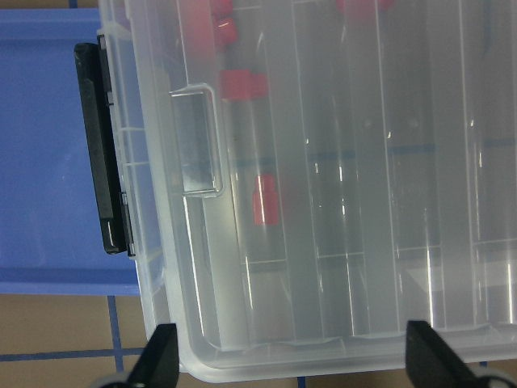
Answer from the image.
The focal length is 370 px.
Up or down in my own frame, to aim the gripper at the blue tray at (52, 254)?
Down
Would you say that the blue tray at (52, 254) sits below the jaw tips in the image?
No
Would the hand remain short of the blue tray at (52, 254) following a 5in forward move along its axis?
Yes
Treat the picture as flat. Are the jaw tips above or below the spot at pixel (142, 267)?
Below
